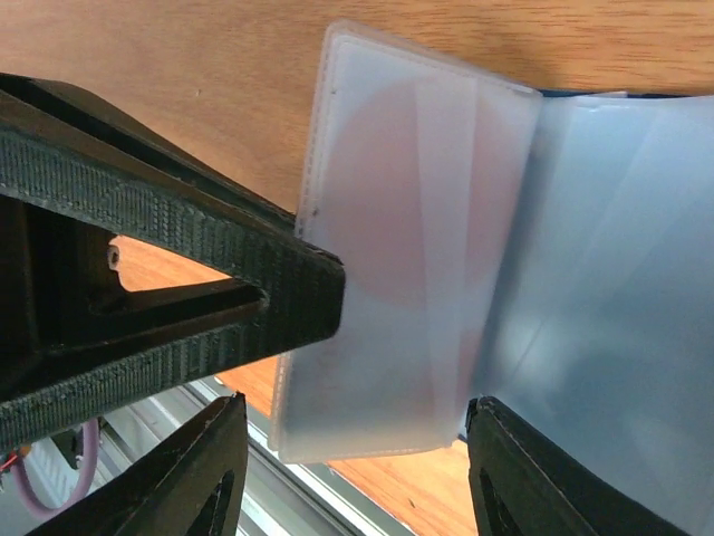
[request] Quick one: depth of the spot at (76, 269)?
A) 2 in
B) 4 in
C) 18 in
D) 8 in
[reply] B)
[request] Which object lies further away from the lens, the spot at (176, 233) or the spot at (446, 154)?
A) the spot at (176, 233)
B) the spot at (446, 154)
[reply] B)
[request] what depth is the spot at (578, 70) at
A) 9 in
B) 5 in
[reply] B)
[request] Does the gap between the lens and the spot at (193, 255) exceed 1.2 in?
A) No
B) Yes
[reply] B)
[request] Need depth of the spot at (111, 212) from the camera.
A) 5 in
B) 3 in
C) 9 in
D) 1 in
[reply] B)
